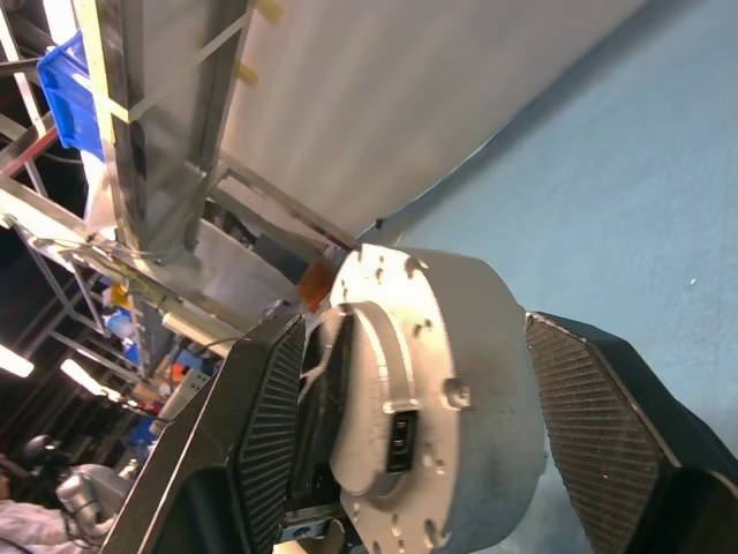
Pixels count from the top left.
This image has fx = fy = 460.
1. What is the depth value of pixel (620, 224), in inches?
11.8 in
2. Who is nearer to the camera, pixel (358, 31) or pixel (257, 226)?
pixel (358, 31)
3. Need to know the nearer one: pixel (506, 387) or pixel (659, 166).
pixel (506, 387)
4. Has pixel (296, 371) got more than 2 in of space between it and the camera?
yes
5. Measure how far pixel (620, 224) and pixel (296, 371) are from each other. (Unit: inches)
11.2 in
6. Can you estimate how far pixel (592, 485) is from pixel (257, 226), in inches?
43.1 in
7. Tell me the distance between the camera and pixel (592, 485). (Unit: inches)
3.0 in
8. Let me check the distance from pixel (358, 31) to pixel (506, 387). (Unit: inches)
25.6 in
